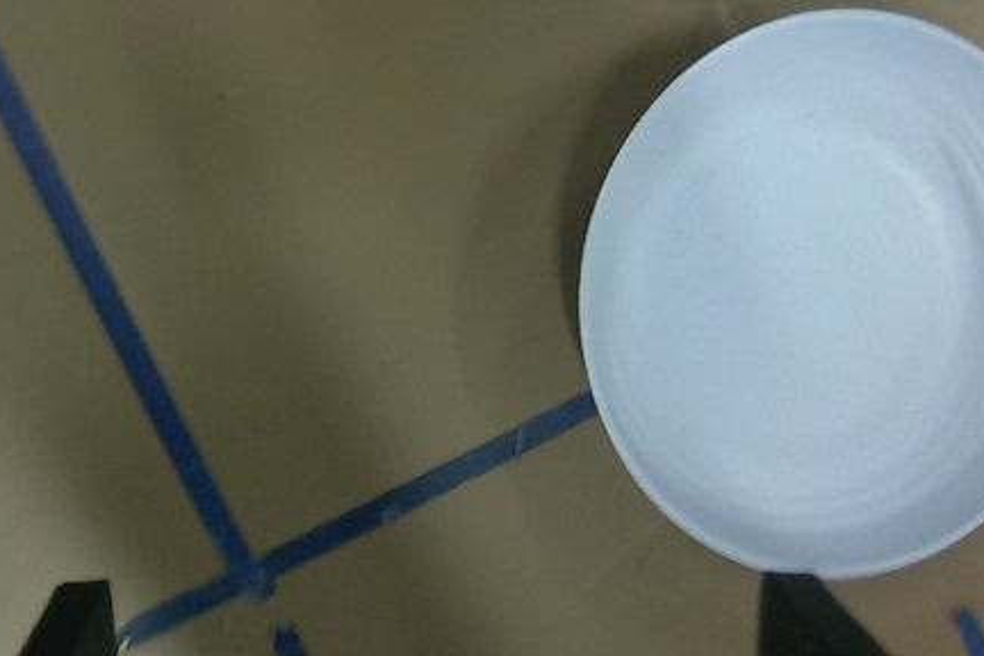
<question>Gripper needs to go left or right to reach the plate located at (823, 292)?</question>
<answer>Easy: right.</answer>
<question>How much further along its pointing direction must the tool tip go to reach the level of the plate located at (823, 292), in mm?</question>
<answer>234 millimeters forward.</answer>
